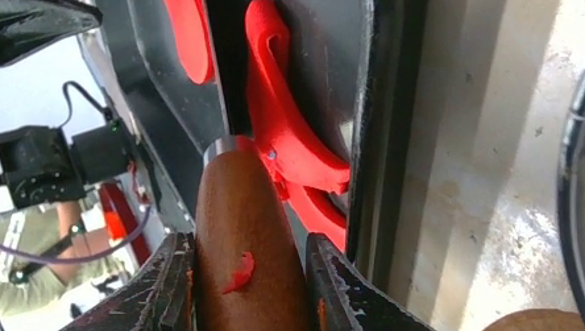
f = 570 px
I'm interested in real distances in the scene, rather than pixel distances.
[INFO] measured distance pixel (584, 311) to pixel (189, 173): 12.4 inches
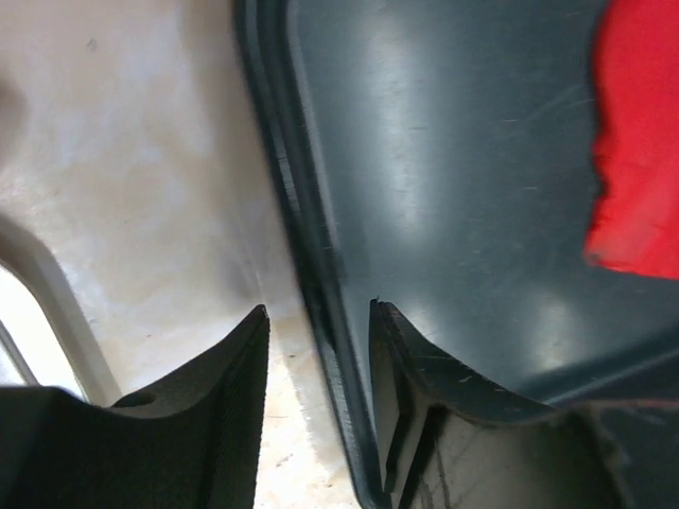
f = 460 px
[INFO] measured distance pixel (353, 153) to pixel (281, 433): 4.6 inches
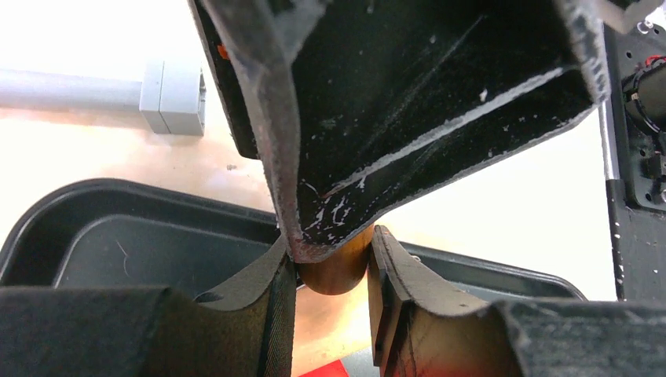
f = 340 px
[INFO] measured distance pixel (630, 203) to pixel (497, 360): 13.1 inches
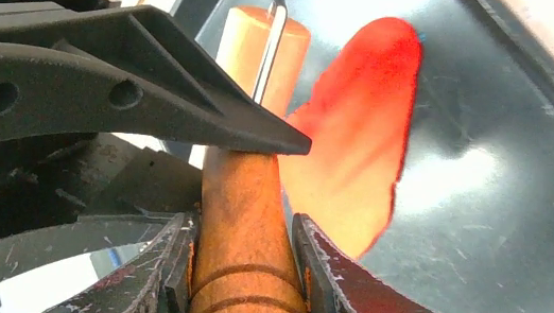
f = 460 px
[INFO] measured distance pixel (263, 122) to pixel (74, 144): 2.7 inches
